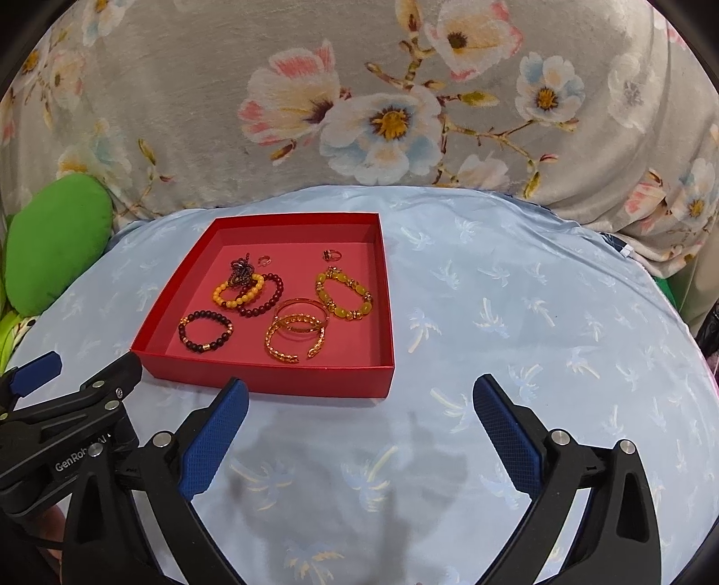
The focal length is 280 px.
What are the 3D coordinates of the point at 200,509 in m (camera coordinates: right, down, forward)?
(-0.123, 0.158, 0.142)

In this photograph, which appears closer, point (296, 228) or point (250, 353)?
point (250, 353)

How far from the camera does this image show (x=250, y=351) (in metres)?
0.26

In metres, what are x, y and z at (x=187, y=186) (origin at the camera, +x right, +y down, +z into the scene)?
(-0.356, -0.238, 0.454)

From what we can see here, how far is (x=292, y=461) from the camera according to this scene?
0.594 feet

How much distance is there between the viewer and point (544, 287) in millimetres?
336

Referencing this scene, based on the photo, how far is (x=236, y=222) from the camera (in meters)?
0.36

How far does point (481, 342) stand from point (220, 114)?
52.3 cm

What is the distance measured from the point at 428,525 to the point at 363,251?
0.33 m

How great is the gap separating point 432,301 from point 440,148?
32.6cm

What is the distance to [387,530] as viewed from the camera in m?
0.14

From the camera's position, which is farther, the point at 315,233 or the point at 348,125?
the point at 348,125

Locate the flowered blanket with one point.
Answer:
[180, 90]

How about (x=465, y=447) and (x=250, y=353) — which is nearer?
(x=465, y=447)

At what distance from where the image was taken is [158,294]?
0.987ft

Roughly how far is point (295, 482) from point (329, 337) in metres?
0.14

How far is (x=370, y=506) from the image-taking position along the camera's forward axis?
15.8 centimetres

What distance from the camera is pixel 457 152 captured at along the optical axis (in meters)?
0.46
